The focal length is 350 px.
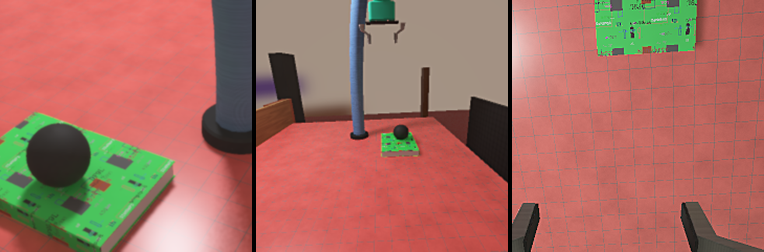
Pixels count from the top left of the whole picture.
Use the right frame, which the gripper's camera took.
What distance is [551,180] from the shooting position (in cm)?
59.6

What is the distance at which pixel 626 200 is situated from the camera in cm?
62.0

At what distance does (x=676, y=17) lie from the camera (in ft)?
1.630

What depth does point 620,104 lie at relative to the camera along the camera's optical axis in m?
0.557

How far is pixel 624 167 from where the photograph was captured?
0.597 m

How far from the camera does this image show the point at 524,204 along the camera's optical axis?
6.51 inches

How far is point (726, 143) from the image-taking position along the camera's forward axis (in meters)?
0.594

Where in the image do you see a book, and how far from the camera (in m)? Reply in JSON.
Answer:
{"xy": [638, 7], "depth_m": 0.489}

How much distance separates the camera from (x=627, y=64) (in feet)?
1.759

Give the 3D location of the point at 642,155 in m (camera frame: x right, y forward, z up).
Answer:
(0.006, 0.591, -0.050)
